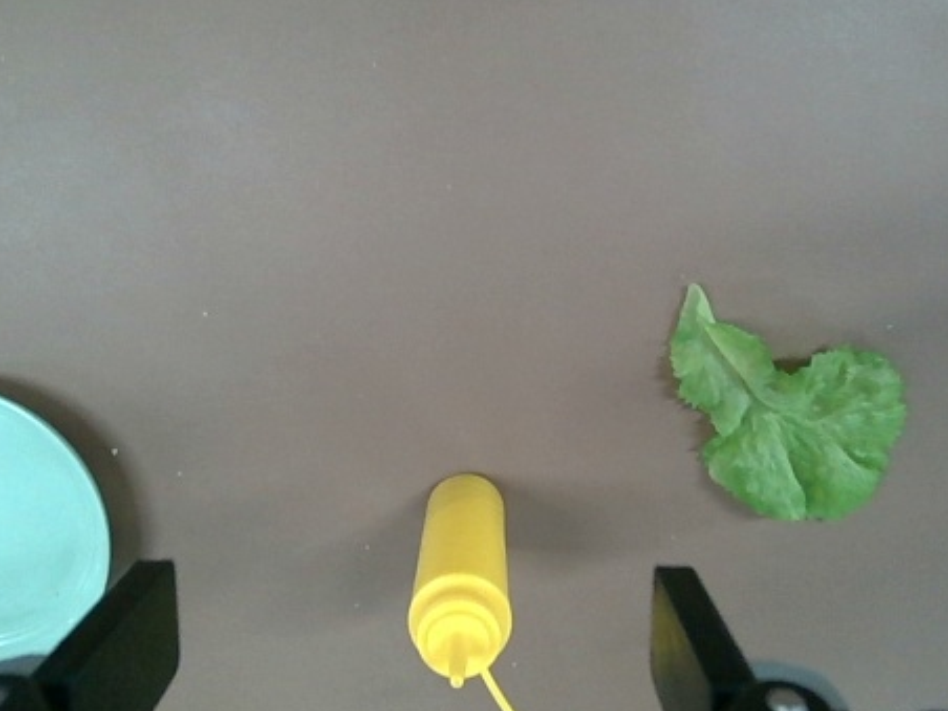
Operator: Tell the distance of the fingers tips to the yellow squeeze bottle. A rough figure will do.
Robot: approximately 0.21 m
Operator: I need the approach-axis distance from the fingertips to the lettuce leaf. A rough figure will do.
Robot: approximately 0.32 m
Operator: Is the lettuce leaf on the left or right of the gripper as seen in the photo?
Robot: right
